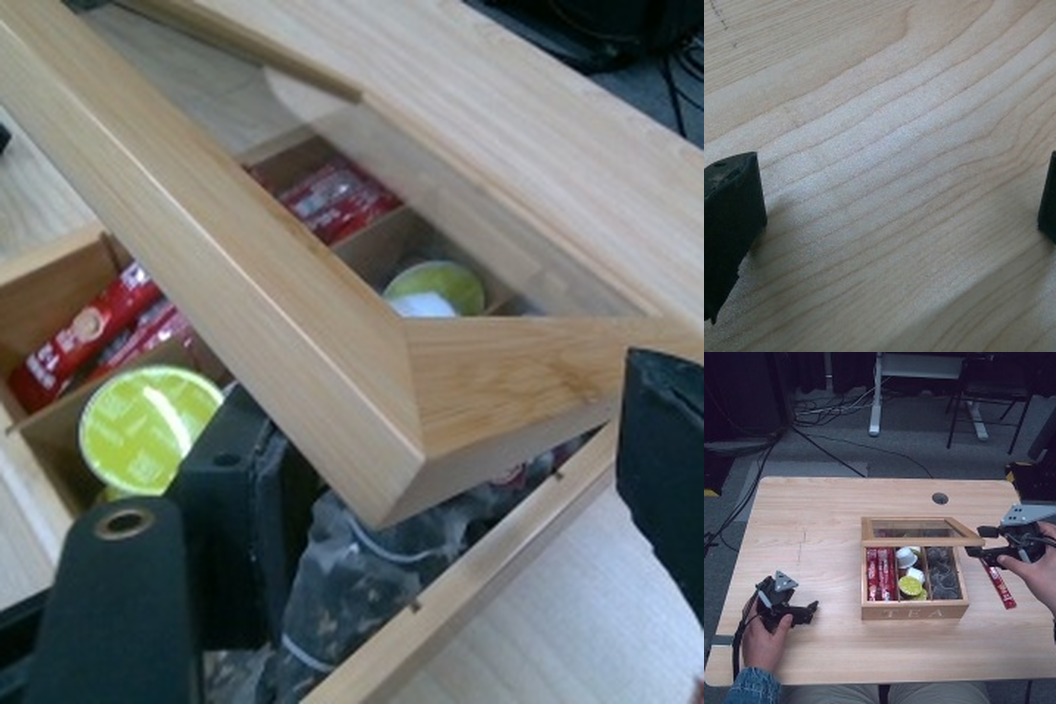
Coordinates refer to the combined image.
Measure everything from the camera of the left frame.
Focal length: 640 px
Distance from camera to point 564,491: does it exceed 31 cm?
no
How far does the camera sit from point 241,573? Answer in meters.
0.073 m
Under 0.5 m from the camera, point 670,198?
yes
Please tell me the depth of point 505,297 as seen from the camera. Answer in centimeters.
28.6 cm
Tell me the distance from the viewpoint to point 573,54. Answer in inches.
64.0 in
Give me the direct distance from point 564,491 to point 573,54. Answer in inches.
67.4 in
